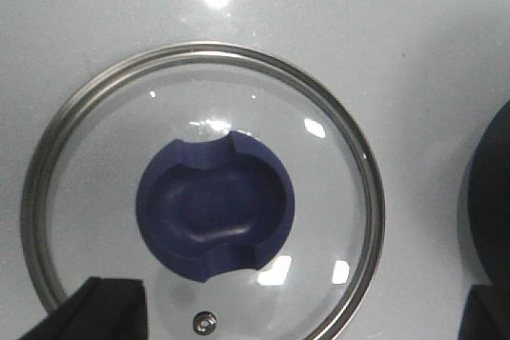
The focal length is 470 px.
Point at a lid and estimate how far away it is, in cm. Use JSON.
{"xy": [204, 173], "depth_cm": 19.1}
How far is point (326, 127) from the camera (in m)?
0.255
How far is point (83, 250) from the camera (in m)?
0.226
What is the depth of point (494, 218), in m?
0.231
